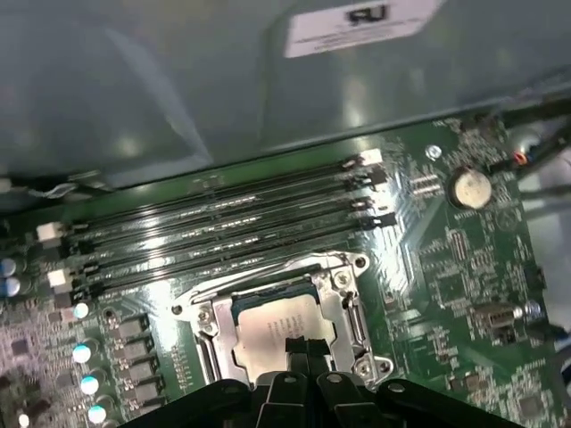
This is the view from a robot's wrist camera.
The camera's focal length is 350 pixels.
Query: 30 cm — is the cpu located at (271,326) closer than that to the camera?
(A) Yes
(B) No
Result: (A)
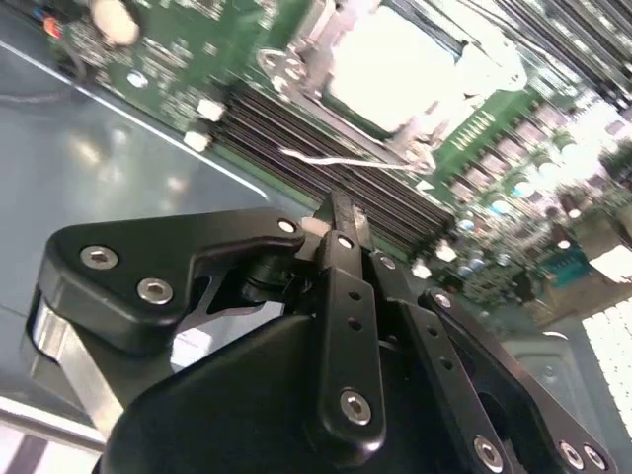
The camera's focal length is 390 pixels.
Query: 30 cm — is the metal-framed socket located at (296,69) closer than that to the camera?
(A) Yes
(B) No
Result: (A)
